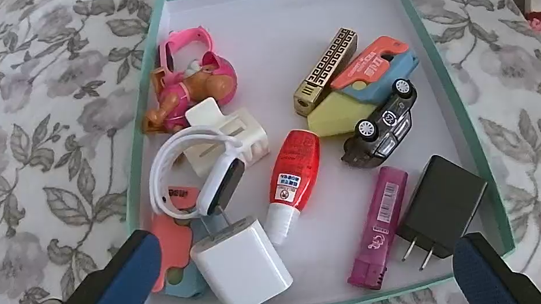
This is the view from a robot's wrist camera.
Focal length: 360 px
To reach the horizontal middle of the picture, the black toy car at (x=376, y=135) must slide left.
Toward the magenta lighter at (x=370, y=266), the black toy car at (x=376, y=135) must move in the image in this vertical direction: down.
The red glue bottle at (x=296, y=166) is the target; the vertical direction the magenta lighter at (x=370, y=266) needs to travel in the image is up.
